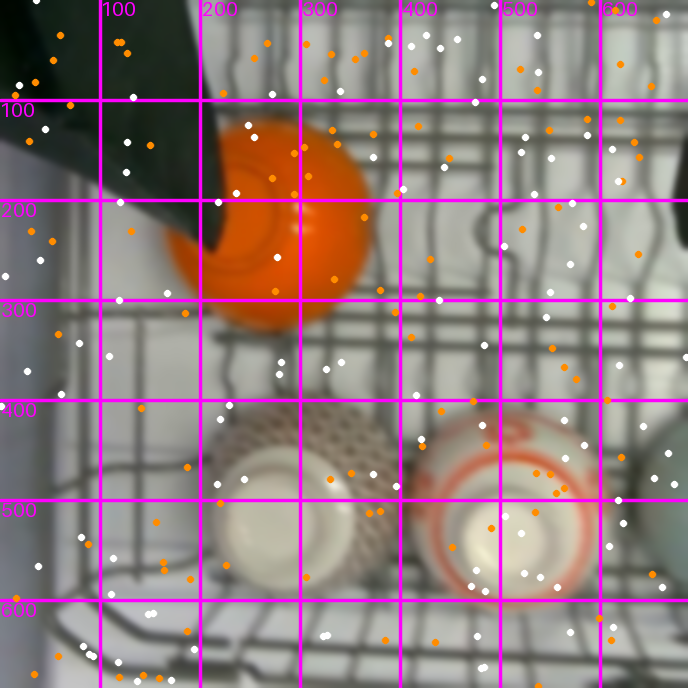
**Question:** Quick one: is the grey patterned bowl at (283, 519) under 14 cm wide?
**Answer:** Yes.

